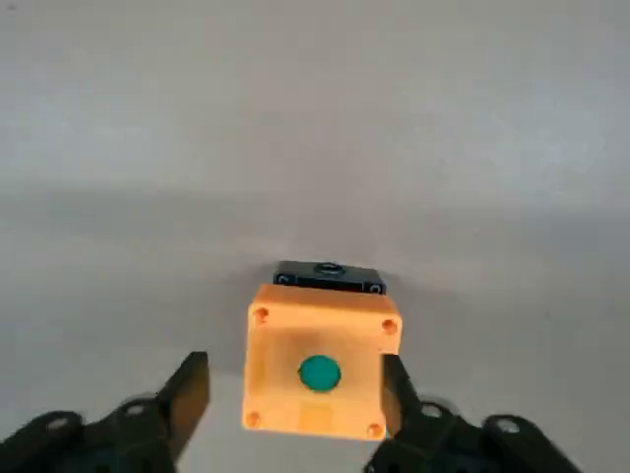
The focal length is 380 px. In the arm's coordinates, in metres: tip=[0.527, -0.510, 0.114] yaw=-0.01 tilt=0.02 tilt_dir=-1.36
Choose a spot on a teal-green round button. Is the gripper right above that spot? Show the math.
Teal-green round button: pixel (320, 371)
Spot straight below the gripper: (301, 331)
Error right in the image ≈ 0.009 m
Error up in the image ≈ -0.022 m
Image right, in the arm's axes = (cos(yaw), sin(yaw)) = (cos(-0.01), sin(-0.01)) = (1.000, -0.010)
Image up, in the arm's axes = (-sin(yaw), cos(yaw)) = (0.010, 1.000)
Move = error right × image right + error up × image up = 0.009 × (1.000, -0.010) + (-0.022) × (0.010, 1.000) = (0.009, -0.022) m
Target = tip + move = (0.527, -0.510) + (0.009, -0.022) = (0.536, -0.532) m
Length of the move = √(0.009² + (-0.022)²) = 0.024 m
Lined up (within 0.02 m)? 0.024 ≥ 0.02, so no
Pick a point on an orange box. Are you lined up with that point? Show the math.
Orange box: pixel (296, 324)
Spot straight below the gripper: (301, 331)
Error right in the image ≈ -0.002 m
Error up in the image ≈ 0.004 m
Image right, in the arm's axes = (cos(yaw), sin(yaw)) = (cos(-0.01), sin(-0.01)) = (1.000, -0.010)
Image up, in the arm's axes = (-sin(yaw), cos(yaw)) = (0.010, 1.000)
Move = error right × image right + error up × image up = -0.002 × (1.000, -0.010) + 0.004 × (0.010, 1.000) = (-0.002, 0.004) m
Target = tip + move = (0.527, -0.510) + (-0.002, 0.004) = (0.525, -0.506) m
Length of the move = √((-0.002)² + 0.004²) = 0.004 m
Lined up (within 0.02 m)? 0.004 < 0.02, so yes
